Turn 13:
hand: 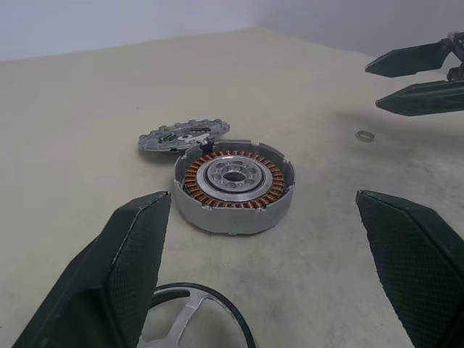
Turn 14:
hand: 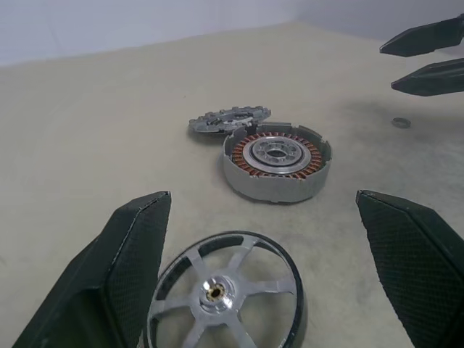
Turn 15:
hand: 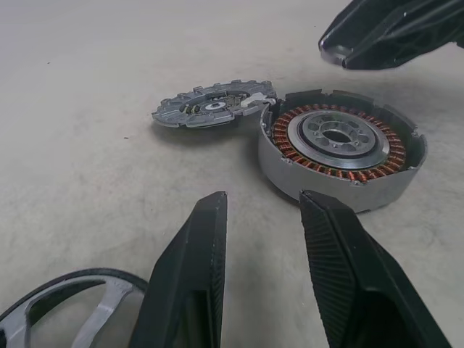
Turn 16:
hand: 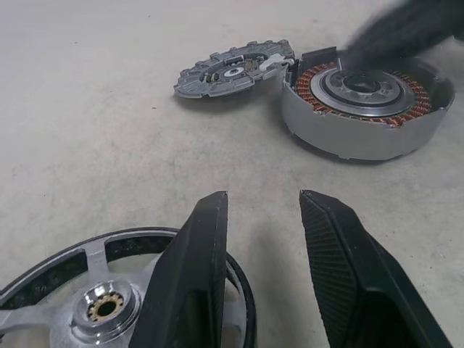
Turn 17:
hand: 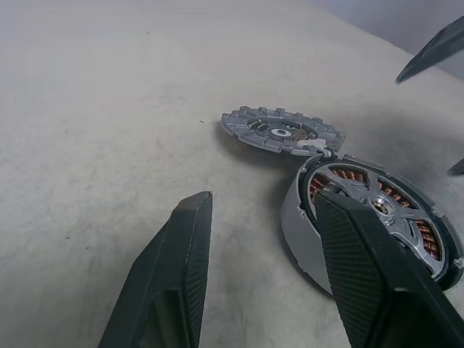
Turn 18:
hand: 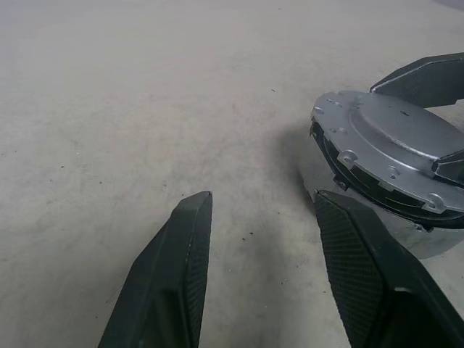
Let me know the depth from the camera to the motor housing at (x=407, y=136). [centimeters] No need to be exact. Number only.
12
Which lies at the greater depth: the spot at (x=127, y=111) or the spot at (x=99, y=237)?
spot at (x=127, y=111)
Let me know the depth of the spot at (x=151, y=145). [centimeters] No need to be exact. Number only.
16
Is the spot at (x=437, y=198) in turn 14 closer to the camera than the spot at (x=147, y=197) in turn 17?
No
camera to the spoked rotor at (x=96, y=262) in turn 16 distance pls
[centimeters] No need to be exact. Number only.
11
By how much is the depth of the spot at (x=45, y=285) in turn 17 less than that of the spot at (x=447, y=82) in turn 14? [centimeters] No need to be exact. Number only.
12
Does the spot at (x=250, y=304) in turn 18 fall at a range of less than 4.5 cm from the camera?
No
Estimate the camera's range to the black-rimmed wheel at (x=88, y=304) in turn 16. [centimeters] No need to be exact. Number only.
9
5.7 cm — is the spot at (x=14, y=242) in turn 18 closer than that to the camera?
No
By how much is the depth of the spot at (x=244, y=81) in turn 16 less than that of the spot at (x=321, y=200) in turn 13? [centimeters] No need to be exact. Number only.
7
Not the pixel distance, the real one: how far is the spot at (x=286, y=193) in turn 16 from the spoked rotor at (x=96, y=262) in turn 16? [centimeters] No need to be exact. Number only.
9
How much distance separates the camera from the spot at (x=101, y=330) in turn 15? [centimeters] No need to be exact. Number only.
10
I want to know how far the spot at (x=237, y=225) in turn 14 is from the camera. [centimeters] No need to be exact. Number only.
21
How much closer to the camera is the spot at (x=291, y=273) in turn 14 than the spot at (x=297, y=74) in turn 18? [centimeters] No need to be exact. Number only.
7
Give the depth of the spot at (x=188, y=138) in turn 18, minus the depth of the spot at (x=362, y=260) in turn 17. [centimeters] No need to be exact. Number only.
10
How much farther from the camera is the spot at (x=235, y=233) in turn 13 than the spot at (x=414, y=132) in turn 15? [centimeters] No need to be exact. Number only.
5
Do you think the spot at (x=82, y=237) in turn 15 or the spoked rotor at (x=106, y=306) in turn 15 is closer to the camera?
spoked rotor at (x=106, y=306) in turn 15
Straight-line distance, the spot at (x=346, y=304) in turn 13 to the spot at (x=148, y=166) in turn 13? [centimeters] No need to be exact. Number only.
19
